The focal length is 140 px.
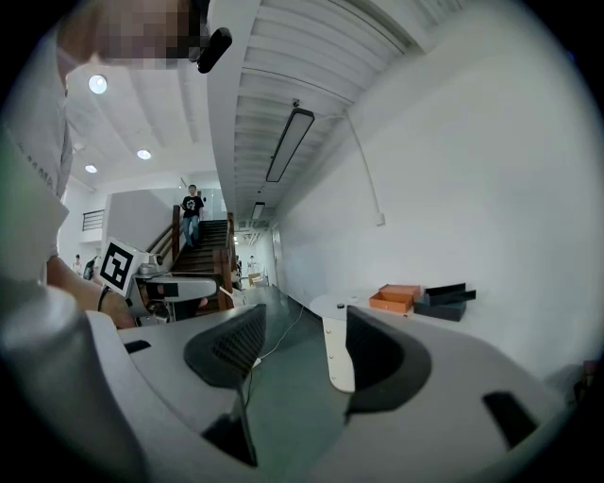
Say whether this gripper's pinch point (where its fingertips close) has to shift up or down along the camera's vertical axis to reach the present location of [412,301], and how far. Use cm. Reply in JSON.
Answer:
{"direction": "down", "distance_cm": 30.7}

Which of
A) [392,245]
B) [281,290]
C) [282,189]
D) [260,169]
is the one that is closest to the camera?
[392,245]

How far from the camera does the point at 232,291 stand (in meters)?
1.446

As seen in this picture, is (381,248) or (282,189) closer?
(381,248)

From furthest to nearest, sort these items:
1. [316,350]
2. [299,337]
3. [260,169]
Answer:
[260,169] > [299,337] > [316,350]

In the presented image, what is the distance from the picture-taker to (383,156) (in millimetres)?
961

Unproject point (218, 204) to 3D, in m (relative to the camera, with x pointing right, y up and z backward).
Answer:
(-3.007, 1.241, -4.630)

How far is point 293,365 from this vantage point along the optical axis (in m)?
1.300

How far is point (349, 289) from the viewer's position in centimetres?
148.9

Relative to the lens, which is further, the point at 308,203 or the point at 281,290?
the point at 281,290

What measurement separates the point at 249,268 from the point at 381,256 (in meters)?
4.414

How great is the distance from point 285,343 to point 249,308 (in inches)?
87.20

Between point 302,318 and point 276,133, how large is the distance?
3.009 m

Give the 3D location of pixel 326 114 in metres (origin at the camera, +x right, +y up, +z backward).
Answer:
(0.255, 1.359, -1.267)

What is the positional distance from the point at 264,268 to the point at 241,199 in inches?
101.50

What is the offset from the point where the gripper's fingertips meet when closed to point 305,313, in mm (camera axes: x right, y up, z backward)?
(60, -1473, -2624)

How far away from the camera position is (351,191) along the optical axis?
1.356 m

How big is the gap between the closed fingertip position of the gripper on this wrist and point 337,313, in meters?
0.838

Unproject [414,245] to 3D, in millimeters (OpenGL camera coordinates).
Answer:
(764, -47, -834)

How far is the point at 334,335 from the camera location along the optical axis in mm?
852

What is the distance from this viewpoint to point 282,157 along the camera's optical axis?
57.77 inches

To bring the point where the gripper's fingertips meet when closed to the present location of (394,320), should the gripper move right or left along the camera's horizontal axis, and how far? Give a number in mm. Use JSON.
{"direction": "right", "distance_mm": 59}

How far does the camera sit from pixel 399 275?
948mm

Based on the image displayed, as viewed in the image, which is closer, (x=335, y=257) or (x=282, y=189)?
(x=335, y=257)

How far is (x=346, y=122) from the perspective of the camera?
4.100 feet

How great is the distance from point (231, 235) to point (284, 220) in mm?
1358

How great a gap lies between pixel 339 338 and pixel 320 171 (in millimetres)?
1883
